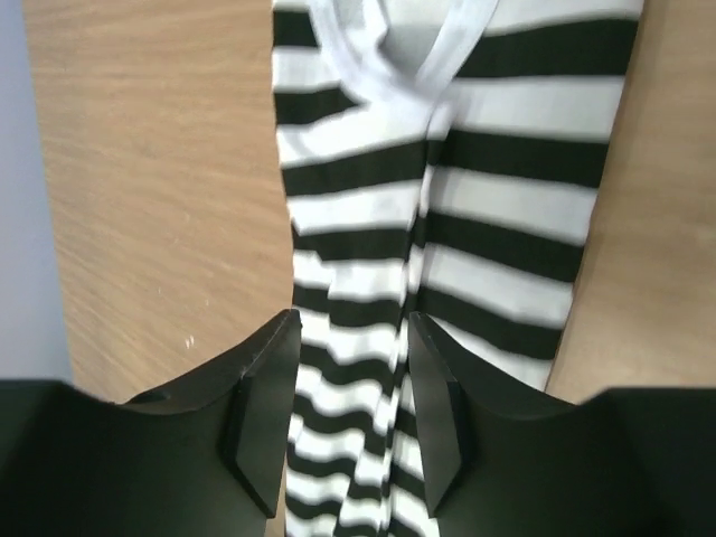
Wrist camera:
Compare pixel (170, 134) with pixel (608, 165): which one is closer to the camera?

Pixel (608, 165).

In three-dimensional space, how far apart are pixel (608, 165) and pixel (213, 165)?

25.8cm.

Which is closer to the camera if you compare pixel (213, 165) and pixel (540, 370)?

Pixel (540, 370).

